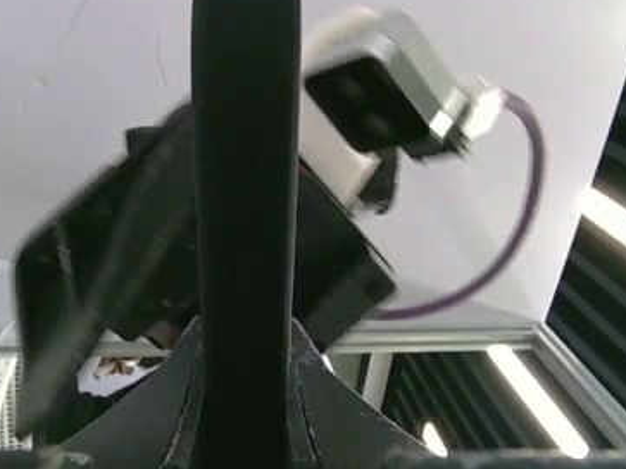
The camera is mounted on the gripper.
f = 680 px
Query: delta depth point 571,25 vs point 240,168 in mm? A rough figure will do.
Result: 786 mm
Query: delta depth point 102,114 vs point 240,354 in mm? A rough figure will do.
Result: 707 mm
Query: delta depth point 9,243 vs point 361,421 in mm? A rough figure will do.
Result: 756 mm
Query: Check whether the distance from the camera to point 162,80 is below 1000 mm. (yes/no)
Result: Yes
